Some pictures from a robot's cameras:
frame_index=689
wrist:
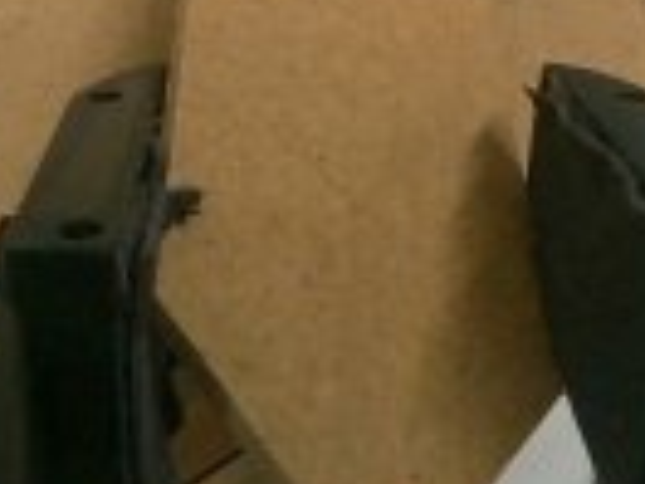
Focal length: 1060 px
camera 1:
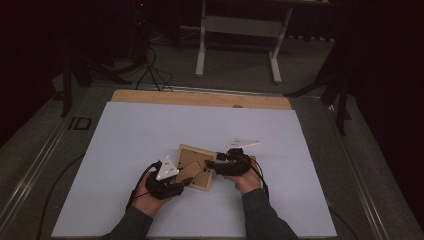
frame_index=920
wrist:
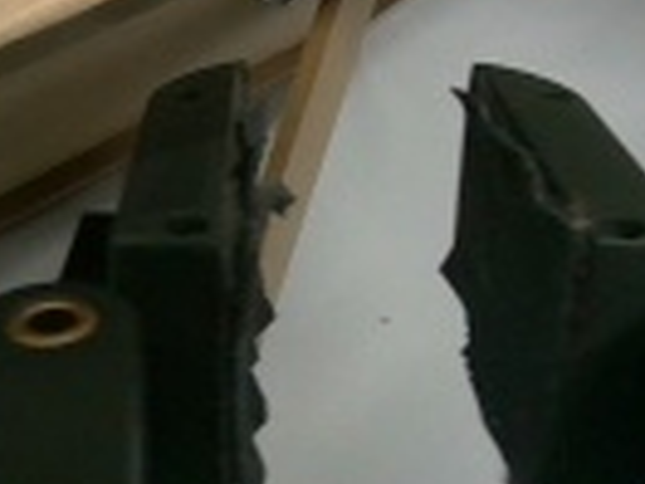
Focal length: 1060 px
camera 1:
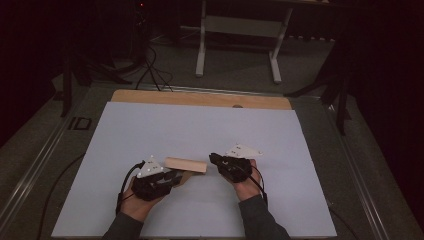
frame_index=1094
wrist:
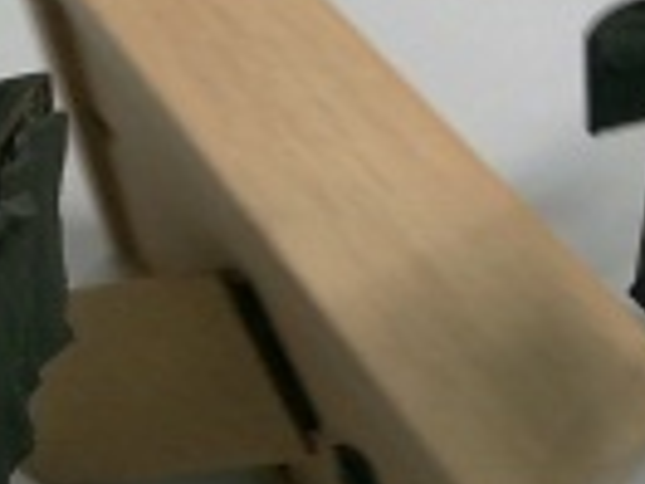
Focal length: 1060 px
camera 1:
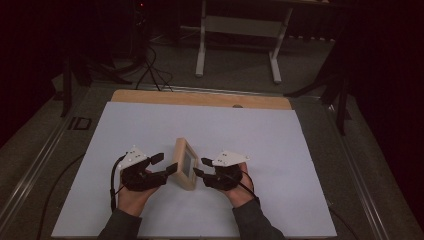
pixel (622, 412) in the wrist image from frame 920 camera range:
7.6 centimetres
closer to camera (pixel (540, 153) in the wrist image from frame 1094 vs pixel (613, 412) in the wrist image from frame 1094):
pixel (613, 412) in the wrist image from frame 1094
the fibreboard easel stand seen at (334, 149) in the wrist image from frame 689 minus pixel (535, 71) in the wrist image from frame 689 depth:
-5.0 centimetres
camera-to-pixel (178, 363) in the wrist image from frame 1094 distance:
16.7 centimetres
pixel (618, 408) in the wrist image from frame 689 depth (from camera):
7.9 centimetres
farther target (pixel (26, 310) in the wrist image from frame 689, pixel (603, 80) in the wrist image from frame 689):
pixel (603, 80) in the wrist image from frame 689
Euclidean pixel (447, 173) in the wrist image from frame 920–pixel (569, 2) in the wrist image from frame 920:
6.5 centimetres
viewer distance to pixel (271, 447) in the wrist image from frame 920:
17.5 centimetres
